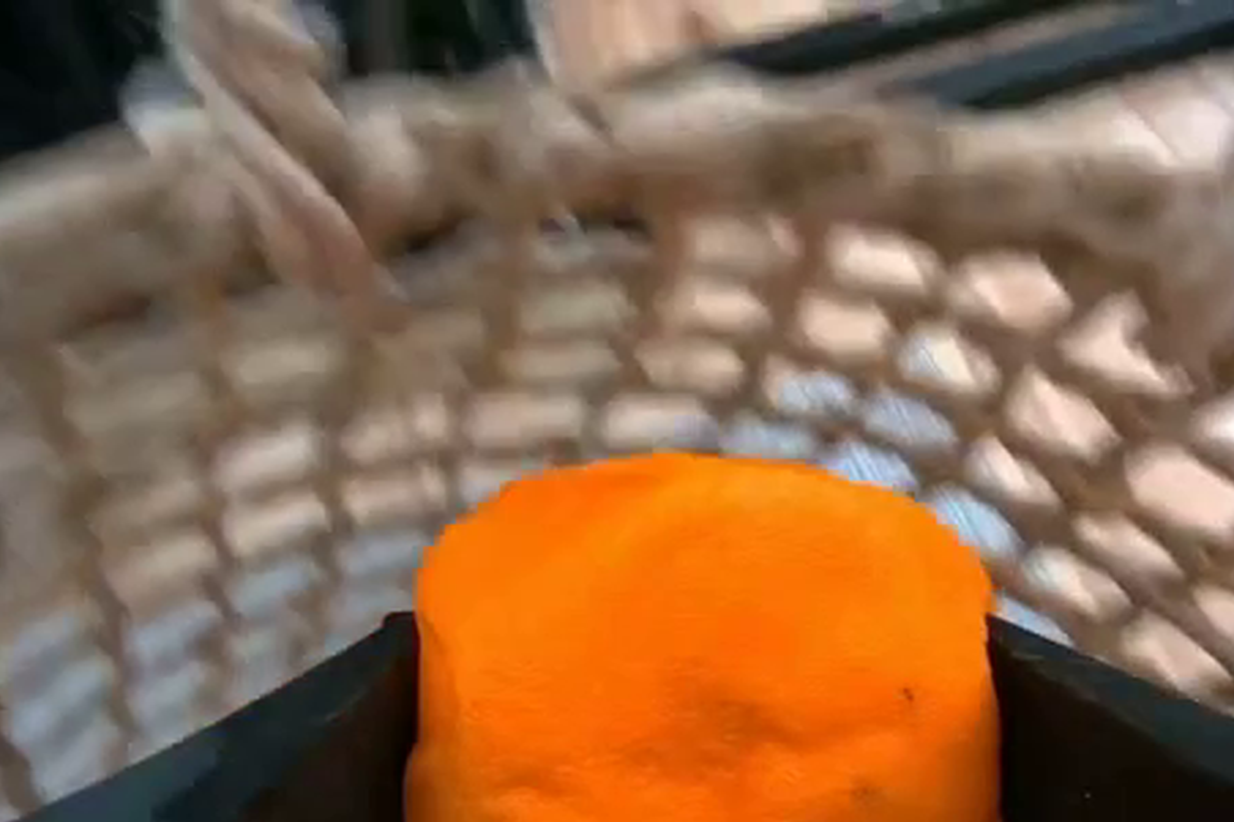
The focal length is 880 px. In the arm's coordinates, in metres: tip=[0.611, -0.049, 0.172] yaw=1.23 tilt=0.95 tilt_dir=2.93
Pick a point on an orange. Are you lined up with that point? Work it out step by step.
Orange: pixel (697, 725)
Where the gripper would land if lowered vertically: (709, 646)
Gap right in the image ≈ 0.000 m
Gap up in the image ≈ -0.015 m
Image right, in the arm's axes = (cos(yaw), sin(yaw)) = (cos(1.23), sin(1.23)) = (0.334, 0.942)
Image up, in the arm's axes = (-sin(yaw), cos(yaw)) = (-0.942, 0.334)
Move = gap right × image right + gap up × image up = 0.000 × (0.334, 0.942) + (-0.015) × (-0.942, 0.334) = (0.014, -0.005) m
Target = tip + move = (0.611, -0.049) + (0.014, -0.005) = (0.625, -0.054) m
Length of the move = √(0.014² + (-0.005)²) = 0.015 m
Lined up (within 0.02 m)? 0.015 < 0.02, so yes
